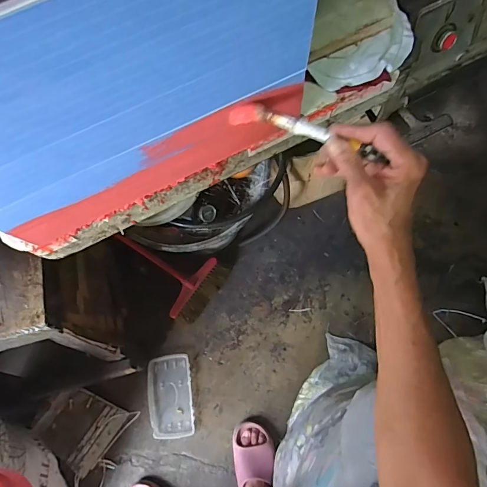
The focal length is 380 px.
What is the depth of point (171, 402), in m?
1.216
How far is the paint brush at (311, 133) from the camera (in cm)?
37.7
